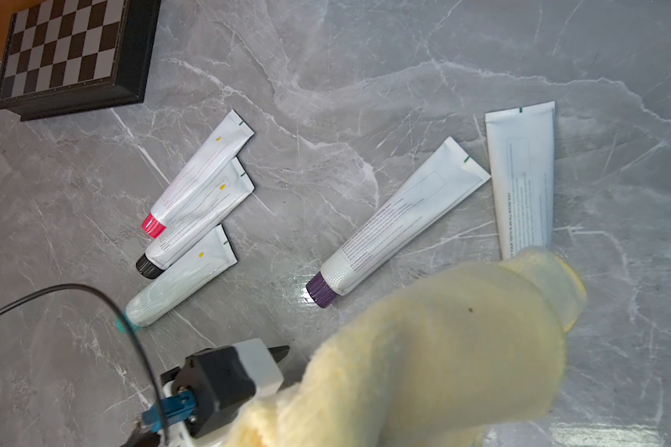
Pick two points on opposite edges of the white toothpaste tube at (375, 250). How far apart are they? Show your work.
True size ≈ 17.1 cm
Edges: (320, 307), (469, 156)
Apparent size = √((469 − 320)² + (307 − 156)²) = 212 px
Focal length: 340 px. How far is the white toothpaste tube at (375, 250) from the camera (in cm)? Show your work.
Distance from the camera = focal length × true size ÷ apparent size = 340 × 17.1 ÷ 212 = 27.4 cm
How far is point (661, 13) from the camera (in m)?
0.242
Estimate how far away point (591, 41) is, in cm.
25.8
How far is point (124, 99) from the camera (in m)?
0.471
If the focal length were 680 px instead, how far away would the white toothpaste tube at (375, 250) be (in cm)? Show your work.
Distance from the camera = focal length × true size ÷ apparent size = 680 × 17.1 ÷ 212 = 54.8 cm
